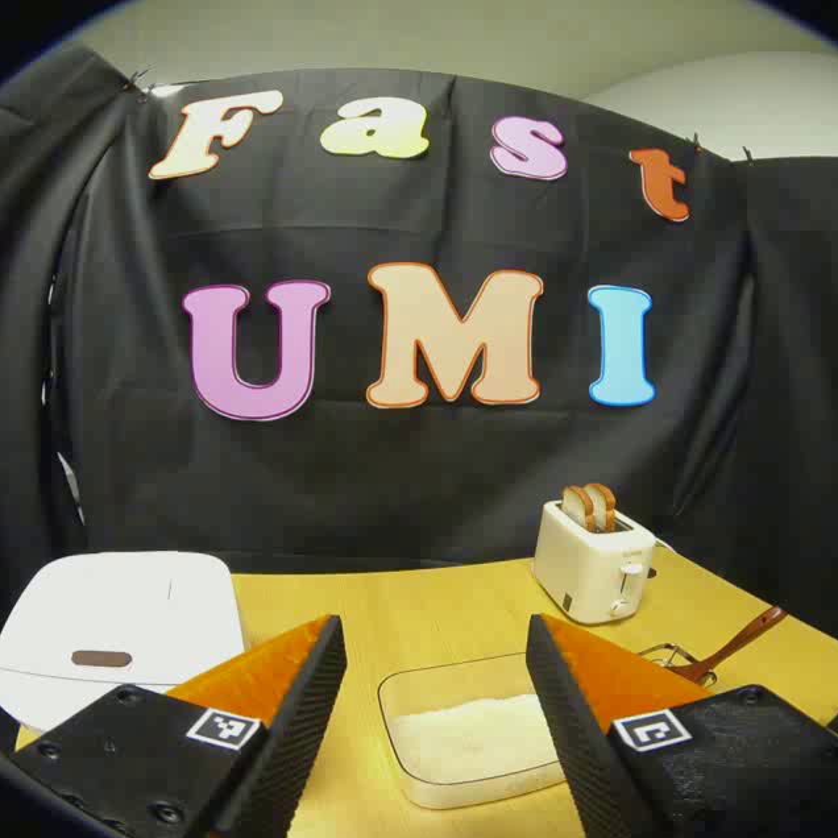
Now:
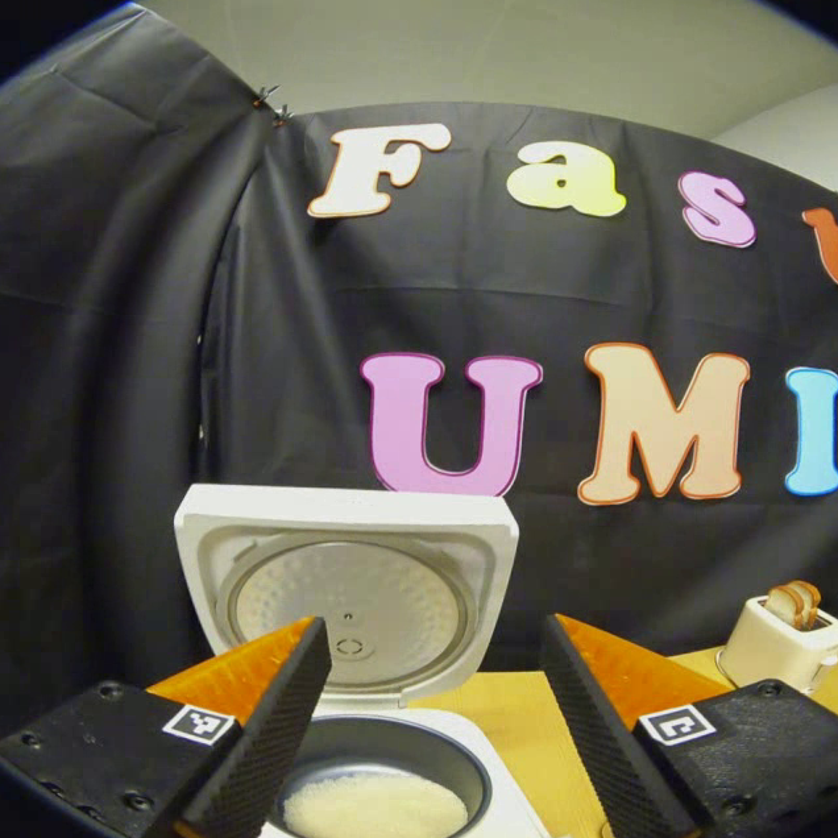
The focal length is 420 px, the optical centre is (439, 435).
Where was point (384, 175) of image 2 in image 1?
[216, 139]
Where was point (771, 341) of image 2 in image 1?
[572, 262]
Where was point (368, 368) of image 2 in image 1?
[188, 301]
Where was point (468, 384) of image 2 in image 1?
[269, 307]
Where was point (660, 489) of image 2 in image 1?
[450, 393]
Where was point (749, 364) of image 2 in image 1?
[542, 280]
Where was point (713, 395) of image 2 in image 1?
[501, 307]
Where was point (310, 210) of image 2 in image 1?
[151, 173]
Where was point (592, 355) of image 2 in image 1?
[374, 273]
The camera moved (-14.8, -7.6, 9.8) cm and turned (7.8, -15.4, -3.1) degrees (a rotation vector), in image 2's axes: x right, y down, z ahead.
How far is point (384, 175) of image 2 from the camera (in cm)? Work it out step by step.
Same point in image 1: (216, 139)
Lens distortion: too large to triangulate
Depth ≈ 70.1 cm
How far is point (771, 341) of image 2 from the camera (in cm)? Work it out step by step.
Same point in image 1: (572, 262)
Lens distortion: too large to triangulate
Depth ≈ 58.9 cm
